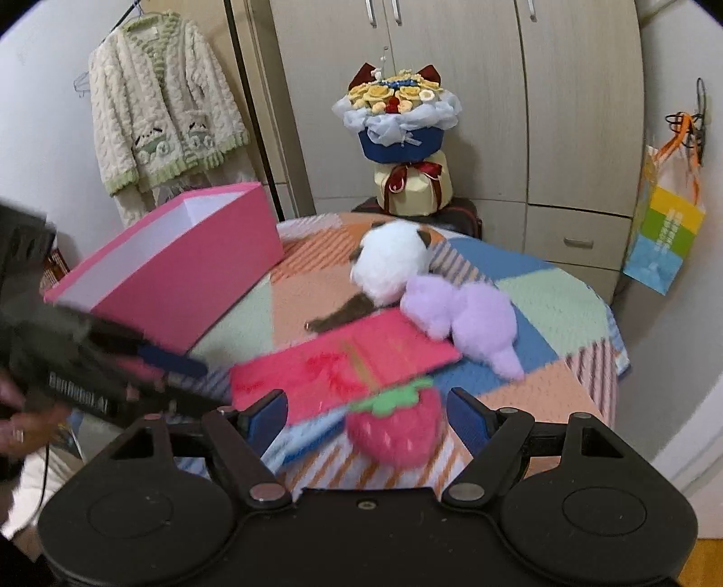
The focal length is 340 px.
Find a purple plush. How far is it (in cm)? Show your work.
Pixel: (478, 312)
Opposite edges: (407, 281), (514, 341)
Size in pixels = sqrt((514 - 407)^2 + (341 - 281)^2) = 123 px
True size: about 10.3 cm
Distance = focal length * true size / size in pixels = 340 * 10.3 / 123 = 28.5 cm
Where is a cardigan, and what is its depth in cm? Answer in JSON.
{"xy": [166, 117], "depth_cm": 81.9}
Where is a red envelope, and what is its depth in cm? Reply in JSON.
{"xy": [375, 353], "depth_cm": 26.8}
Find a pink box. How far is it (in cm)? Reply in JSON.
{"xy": [171, 274], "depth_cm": 29.8}
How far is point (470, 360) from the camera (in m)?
0.271
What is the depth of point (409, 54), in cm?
69.4
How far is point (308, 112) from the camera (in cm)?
90.2
